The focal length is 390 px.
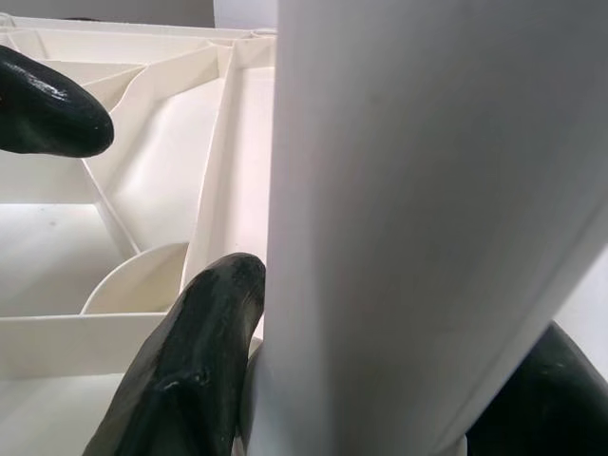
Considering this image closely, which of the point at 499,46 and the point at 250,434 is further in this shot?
the point at 250,434

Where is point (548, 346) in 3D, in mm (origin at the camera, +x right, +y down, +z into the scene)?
(41, 21, 64)

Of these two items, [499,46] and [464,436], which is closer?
[499,46]

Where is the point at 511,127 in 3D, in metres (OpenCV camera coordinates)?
(0.027, -0.013, 0.049)

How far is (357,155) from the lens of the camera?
0.212 ft

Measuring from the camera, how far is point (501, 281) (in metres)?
0.06

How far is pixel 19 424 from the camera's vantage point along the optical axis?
0.12m

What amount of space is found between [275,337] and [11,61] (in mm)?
107

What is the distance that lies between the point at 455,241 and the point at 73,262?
7.42 inches

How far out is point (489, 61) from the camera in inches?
1.91

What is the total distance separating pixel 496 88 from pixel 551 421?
0.162ft

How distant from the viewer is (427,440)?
6.1 centimetres

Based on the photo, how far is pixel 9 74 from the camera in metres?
0.10

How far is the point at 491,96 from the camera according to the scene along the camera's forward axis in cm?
4.8

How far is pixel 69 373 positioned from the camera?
132mm

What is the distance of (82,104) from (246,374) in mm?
86

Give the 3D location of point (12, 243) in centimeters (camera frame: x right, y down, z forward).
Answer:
(-14.9, 1.0, 19.4)

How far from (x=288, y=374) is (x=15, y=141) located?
10.8 cm

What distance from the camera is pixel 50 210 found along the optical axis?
21.5 centimetres

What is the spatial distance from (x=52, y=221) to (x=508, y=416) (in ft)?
0.75
